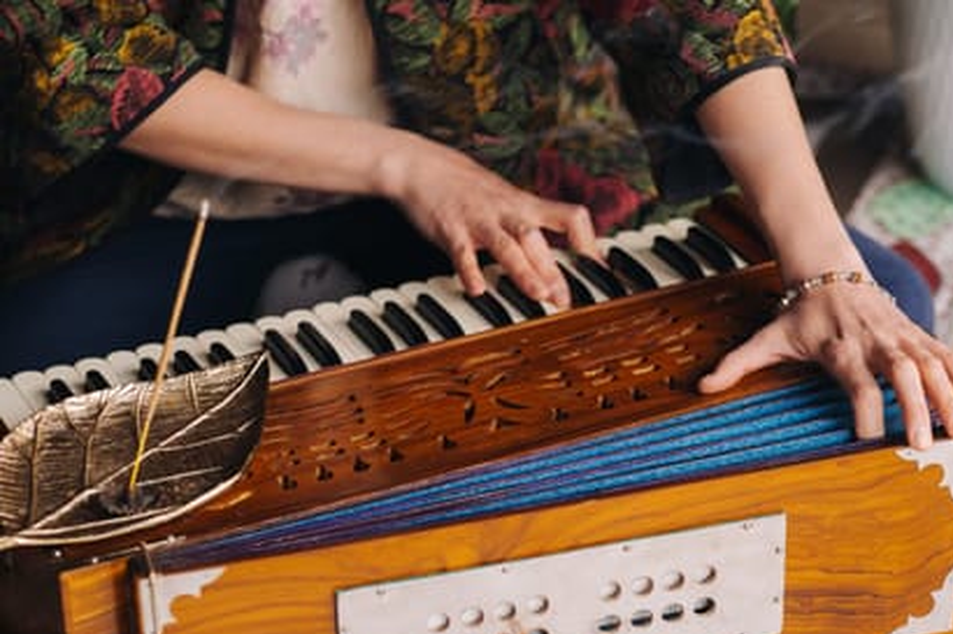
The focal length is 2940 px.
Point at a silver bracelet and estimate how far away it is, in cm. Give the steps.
Location: (826, 282)
Edges: (779, 298), (875, 279)
Apparent size = √((875 - 779)² + (298 - 279)²) = 98 px
Real size ≈ 6.0 cm
Distance from the camera = focal length × real size / apparent size = 2940 × 6.0 / 98 = 180.0 cm
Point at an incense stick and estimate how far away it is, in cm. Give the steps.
Location: (168, 344)
Edges: (129, 505), (205, 198)
Apparent size = √((205 - 129)² + (505 - 198)²) = 316 px
Real size ≈ 17.9 cm
Distance from the camera = focal length × real size / apparent size = 2940 × 17.9 / 316 = 166.5 cm
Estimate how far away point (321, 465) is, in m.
1.658
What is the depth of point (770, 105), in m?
1.954
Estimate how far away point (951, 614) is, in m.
1.788
